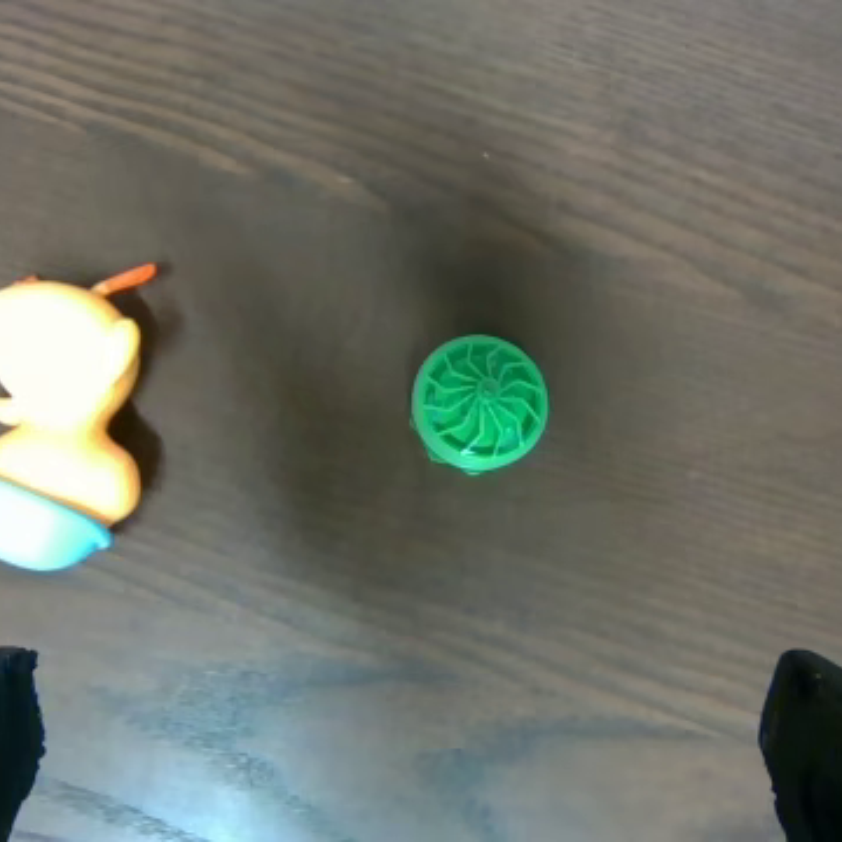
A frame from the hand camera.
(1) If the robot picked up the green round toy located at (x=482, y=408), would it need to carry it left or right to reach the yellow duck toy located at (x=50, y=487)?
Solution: left
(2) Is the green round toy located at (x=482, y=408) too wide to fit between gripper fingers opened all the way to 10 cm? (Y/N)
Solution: N
